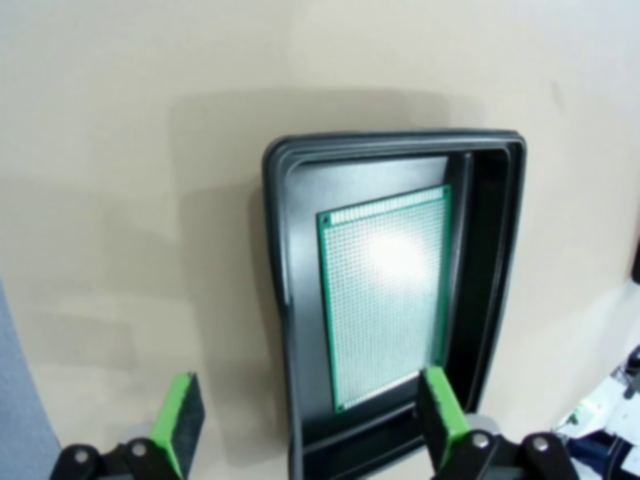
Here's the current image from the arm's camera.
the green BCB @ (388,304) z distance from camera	8 in.
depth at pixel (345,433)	9 in.
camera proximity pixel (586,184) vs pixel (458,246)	Pixel (458,246).
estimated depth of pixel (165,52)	5 in.
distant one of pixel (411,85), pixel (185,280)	Pixel (411,85).
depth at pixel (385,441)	9 in.
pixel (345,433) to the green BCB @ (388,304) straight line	3 in.
